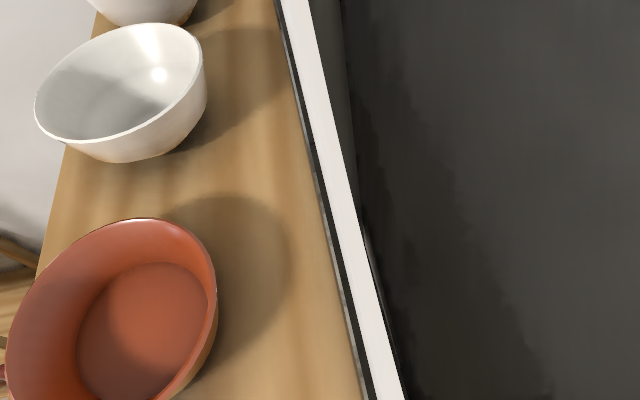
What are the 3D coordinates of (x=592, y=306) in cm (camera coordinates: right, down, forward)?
(14.2, 5.6, 20.1)

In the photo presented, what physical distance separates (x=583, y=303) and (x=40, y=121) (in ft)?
1.272

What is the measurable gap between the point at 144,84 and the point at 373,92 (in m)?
0.400

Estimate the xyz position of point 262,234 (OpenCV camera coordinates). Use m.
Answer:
(-0.044, 0.026, 0.294)

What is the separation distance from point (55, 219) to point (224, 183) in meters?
0.150

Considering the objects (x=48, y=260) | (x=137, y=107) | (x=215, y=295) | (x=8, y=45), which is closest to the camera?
(x=215, y=295)

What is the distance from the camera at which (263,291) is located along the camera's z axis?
0.270 m

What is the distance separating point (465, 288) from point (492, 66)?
25.0 centimetres

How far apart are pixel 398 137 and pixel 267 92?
0.807ft

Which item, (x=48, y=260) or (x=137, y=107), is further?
(x=137, y=107)

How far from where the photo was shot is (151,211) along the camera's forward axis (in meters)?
0.321

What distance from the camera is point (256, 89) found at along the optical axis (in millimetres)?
382

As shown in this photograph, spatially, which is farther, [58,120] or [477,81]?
[58,120]

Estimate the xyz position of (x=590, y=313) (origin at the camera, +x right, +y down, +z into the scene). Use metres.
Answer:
(0.143, 0.060, 0.204)

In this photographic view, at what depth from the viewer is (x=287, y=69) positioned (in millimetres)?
391

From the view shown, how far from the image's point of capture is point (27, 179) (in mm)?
1055

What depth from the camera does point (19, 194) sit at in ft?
3.598

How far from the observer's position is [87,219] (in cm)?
32.6

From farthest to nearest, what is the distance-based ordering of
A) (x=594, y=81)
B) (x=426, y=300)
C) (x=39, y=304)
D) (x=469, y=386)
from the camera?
1. (x=426, y=300)
2. (x=469, y=386)
3. (x=39, y=304)
4. (x=594, y=81)

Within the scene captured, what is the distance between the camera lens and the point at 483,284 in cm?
35.5

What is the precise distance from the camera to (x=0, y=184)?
1051 mm

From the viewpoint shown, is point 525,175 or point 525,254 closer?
point 525,175

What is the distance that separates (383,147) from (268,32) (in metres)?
0.335
